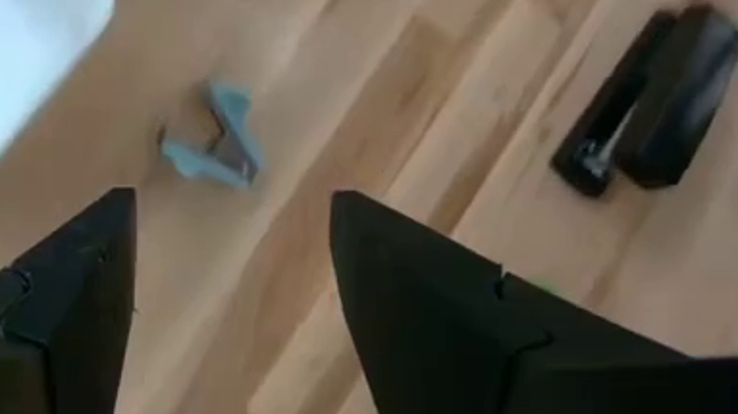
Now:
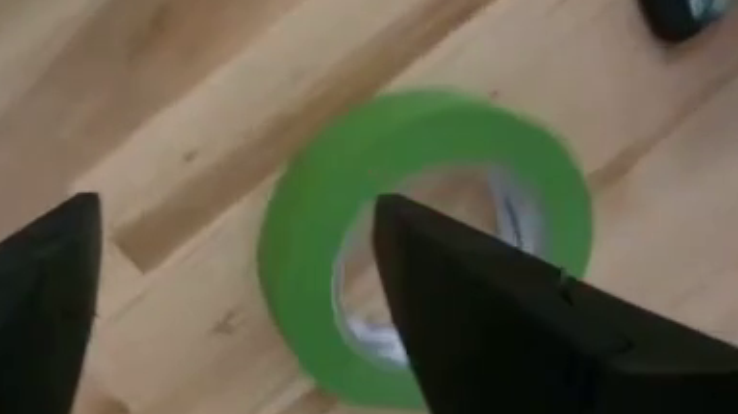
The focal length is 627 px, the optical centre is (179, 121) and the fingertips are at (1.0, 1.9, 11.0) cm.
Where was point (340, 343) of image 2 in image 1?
out of view
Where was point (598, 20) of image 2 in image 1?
[540, 195]
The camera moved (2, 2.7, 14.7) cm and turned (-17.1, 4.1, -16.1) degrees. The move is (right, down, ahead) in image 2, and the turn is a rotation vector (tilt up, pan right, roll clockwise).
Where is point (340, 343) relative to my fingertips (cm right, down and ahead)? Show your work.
Match in image 1: out of view, so can't triangulate
Depth by eye ≈ 23.0 cm
Right of the camera = (x − centre x) × depth / focal length = (340 − 179) × 23.0 / 627 = 5.9 cm
Down from the camera = (y − centre y) × depth / focal length = (343 − 121) × 23.0 / 627 = 8.1 cm
From the fingertips = (right, down, depth) − fingertips = (5.9, 8.1, 23.0) − (1.0, 1.9, 11.0) = (4.9, 6.2, 12.0) cm
Would the fingertips close on that exact spot? no
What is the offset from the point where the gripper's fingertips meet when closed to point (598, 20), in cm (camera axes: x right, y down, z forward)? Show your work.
Match in image 1: (540, 195)
Lens distortion: small
With the camera's turn undone = (540, 195) rotated by (17.1, -4.1, 16.1) degrees = (472, 97)
Disparity in x = 472 − 598 = -126 px
Pixels from centre = 472 − 179 = 293 px
Depth = (focal length × move right − pixels from centre × move ahead) / disparity = (627 × 2 − 293 × 14.7) / (-126) = (1254 − 4307.1) / (-126) = -3053.1 / (-126) = 24.2 cm
Right of the camera ≈ 16.4 cm
Down from the camera ≈ -4.0 cm
From the fingertips = (right, down, depth) − fingertips = (16.4, -4.0, 24.2) − (1.0, 1.9, 11.0) = (15.4, -5.9, 13.2) cm
Would the fingertips close on that exact spot? no
